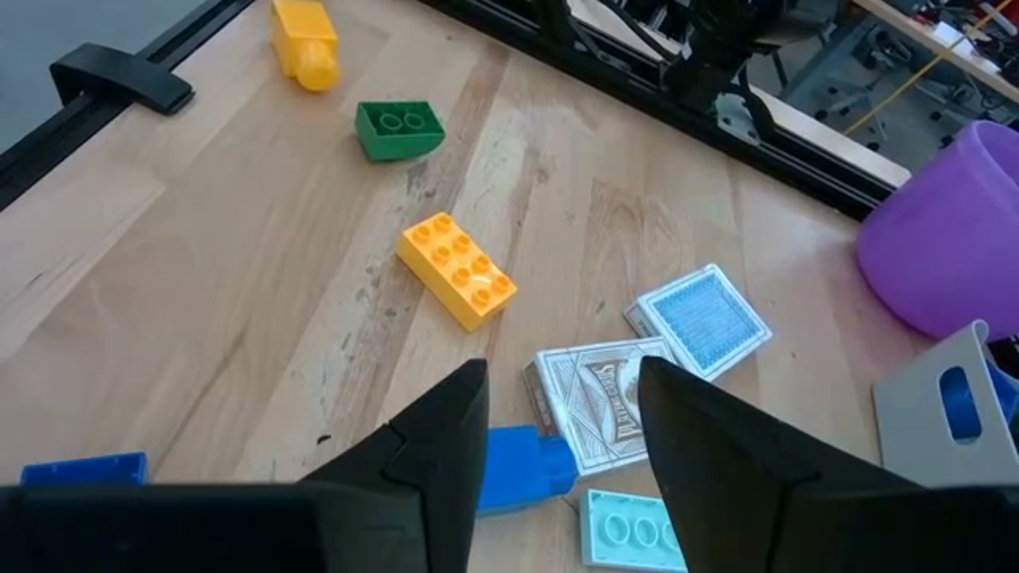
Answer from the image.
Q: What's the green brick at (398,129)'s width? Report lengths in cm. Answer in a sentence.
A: The width across the green brick at (398,129) works out to 4 cm.
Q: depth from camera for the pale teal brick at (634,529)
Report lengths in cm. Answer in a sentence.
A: Relative to the camera, the pale teal brick at (634,529) sits at a depth of 24 cm.
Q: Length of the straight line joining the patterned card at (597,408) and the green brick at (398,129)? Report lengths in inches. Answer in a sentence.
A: Taking depth into account, the patterned card at (597,408) and the green brick at (398,129) are 8 in apart.
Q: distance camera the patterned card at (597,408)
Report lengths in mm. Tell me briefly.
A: The depth of the patterned card at (597,408) is 264 mm.
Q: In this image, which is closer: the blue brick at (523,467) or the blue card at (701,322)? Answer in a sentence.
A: Of the blue card at (701,322) and the blue brick at (523,467), the one nearer the lens is the blue brick.
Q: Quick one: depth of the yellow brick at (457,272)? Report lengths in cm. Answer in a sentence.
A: The yellow brick at (457,272) appears at a camera distance of 27 cm.
